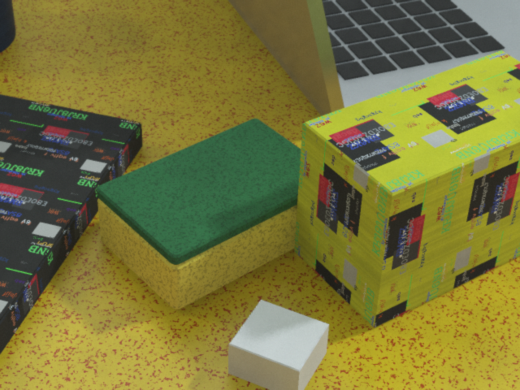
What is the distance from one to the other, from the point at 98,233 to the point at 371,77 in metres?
0.199

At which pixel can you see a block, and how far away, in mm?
(278, 348), 437 mm

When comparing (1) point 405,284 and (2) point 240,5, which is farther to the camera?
(2) point 240,5

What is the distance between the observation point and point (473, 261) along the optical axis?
49.2 cm

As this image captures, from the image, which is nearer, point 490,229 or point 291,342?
point 291,342

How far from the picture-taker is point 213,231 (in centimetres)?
47.1

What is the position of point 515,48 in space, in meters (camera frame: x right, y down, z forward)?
(0.160, -0.092, 0.655)

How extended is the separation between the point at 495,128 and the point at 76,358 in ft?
0.689

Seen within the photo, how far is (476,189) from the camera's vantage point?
1.511ft

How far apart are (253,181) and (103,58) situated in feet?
0.641

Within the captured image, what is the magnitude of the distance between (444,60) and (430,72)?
0.018m

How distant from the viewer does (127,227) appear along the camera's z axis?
1.587ft

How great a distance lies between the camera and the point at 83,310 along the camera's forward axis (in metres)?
0.478

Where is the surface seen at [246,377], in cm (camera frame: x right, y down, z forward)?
(-0.6, 7.8, 44.5)

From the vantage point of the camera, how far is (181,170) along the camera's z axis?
0.507 meters

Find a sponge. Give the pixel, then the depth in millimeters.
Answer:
(205, 212), 482 millimeters

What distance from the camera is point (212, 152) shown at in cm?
51.9

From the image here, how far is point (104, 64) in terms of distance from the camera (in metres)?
0.648

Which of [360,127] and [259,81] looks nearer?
[360,127]
